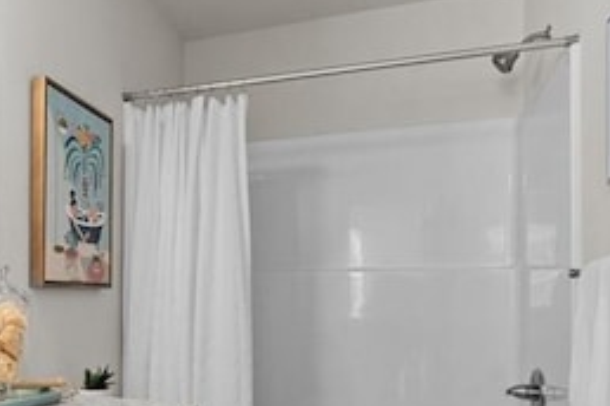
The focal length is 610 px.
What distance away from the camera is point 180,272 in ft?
7.12

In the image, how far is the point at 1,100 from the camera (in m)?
1.51

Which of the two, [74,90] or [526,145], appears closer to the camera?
[74,90]

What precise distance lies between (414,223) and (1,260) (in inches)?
75.7

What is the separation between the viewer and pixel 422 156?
2.98 m

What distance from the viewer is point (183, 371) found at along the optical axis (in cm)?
211

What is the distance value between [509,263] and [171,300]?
147 centimetres

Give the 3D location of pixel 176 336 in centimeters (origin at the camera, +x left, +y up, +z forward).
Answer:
(46, -48, 213)

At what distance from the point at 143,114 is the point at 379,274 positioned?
130cm

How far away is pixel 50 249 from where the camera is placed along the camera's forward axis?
5.51 ft

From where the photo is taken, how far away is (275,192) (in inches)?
120

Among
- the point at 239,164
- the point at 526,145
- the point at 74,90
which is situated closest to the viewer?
the point at 74,90

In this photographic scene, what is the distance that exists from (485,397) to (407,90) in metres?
1.37

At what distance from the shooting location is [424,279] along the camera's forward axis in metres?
2.91

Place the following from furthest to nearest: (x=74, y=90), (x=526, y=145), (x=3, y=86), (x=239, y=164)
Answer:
(x=526, y=145), (x=239, y=164), (x=74, y=90), (x=3, y=86)

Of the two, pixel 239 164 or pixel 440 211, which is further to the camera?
pixel 440 211

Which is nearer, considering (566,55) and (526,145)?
(566,55)

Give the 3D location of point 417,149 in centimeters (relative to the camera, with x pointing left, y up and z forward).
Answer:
(-44, 21, 298)

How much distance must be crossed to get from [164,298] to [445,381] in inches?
53.5

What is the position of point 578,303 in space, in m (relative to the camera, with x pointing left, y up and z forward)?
(-0.67, -0.28, 1.82)

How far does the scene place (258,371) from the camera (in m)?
2.94

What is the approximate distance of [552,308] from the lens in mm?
2372

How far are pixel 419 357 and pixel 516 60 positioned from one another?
1.28 meters
